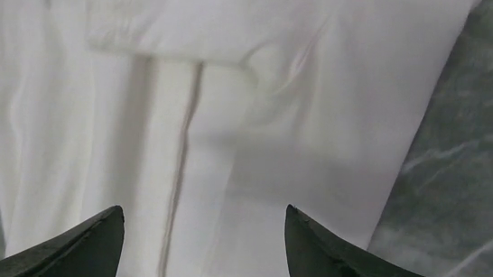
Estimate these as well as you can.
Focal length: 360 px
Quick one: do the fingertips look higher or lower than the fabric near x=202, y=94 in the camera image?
Lower.

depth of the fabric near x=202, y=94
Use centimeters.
Approximately 19 cm.

